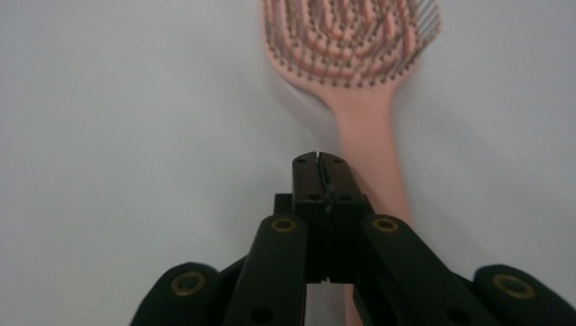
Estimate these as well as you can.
Input: How far is the point at (390, 50) located from the point at (262, 277) (centimeters)?
Output: 10.7 centimetres
Input: please estimate depth for the brush near (353, 61)
Measure in centimeters.
Output: 12.0 centimetres
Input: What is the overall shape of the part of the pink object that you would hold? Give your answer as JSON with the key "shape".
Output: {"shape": "long and narrow"}
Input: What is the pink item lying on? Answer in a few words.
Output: A plain, pale surface
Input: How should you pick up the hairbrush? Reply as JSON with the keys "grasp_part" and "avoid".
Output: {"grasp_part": "handle", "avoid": "bristles"}
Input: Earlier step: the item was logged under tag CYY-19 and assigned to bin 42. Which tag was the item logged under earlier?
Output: The item was logged under tag CYY-19.
